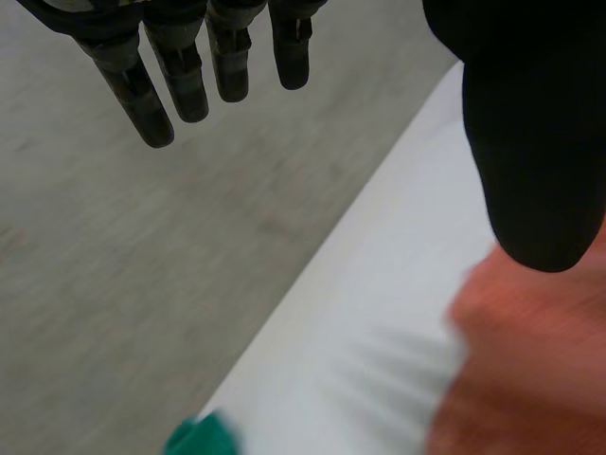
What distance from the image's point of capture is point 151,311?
0.625 meters

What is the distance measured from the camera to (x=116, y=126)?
2.058 feet

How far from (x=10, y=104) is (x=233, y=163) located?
0.354 metres

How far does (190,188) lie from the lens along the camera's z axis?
66.5 cm

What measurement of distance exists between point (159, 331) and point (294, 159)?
403mm

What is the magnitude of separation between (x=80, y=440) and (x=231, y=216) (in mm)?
428

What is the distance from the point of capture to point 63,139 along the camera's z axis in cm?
59.7

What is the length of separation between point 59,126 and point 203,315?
0.390 m

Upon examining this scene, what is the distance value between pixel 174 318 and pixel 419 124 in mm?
618

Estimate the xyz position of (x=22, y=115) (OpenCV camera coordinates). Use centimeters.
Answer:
(-44.3, -18.2, 57.8)

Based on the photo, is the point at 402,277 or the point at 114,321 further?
the point at 114,321

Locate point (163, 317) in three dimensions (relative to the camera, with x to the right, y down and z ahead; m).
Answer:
(-0.239, 0.147, 0.631)

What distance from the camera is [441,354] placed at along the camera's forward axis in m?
0.297

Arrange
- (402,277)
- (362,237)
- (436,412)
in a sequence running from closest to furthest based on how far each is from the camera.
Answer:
(436,412) < (402,277) < (362,237)

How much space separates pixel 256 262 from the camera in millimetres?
698

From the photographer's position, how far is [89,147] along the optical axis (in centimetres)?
61.0

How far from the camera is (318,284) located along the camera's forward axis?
24.02 inches

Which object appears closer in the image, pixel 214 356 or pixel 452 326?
pixel 452 326

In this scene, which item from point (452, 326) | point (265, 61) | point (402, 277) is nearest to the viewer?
point (452, 326)

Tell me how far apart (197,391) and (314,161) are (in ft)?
1.586

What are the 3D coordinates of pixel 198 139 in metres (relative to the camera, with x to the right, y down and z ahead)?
(-0.193, -0.166, 0.677)

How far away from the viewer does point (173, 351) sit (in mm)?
633

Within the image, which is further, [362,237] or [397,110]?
[397,110]
